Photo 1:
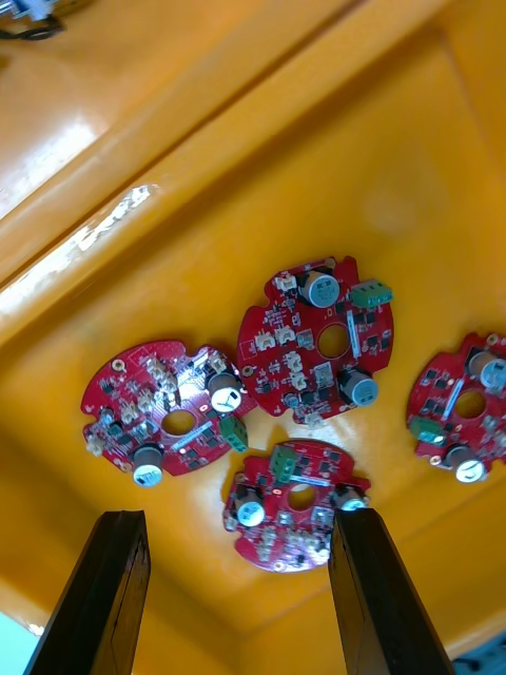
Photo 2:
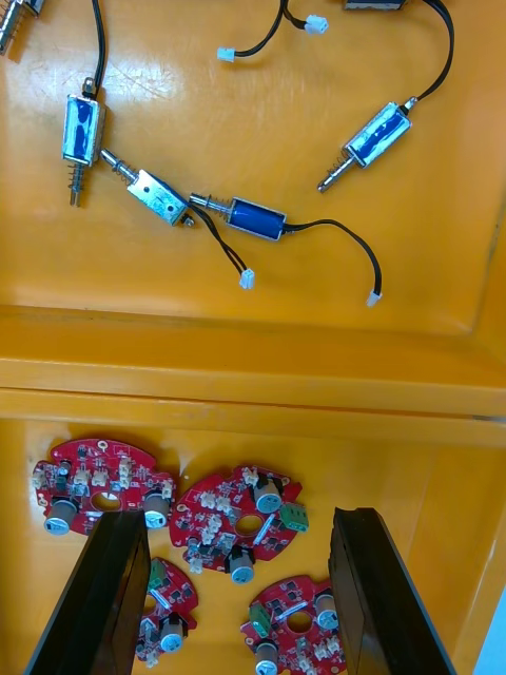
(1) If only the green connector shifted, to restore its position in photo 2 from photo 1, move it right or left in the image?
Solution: left
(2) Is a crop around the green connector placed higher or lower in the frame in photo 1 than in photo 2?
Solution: higher
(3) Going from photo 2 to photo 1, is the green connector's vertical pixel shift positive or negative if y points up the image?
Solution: positive
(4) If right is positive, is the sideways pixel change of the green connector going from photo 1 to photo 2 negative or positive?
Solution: negative
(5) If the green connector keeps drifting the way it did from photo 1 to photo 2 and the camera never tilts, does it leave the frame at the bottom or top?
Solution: bottom
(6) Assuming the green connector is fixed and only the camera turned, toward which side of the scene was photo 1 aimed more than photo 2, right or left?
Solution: left
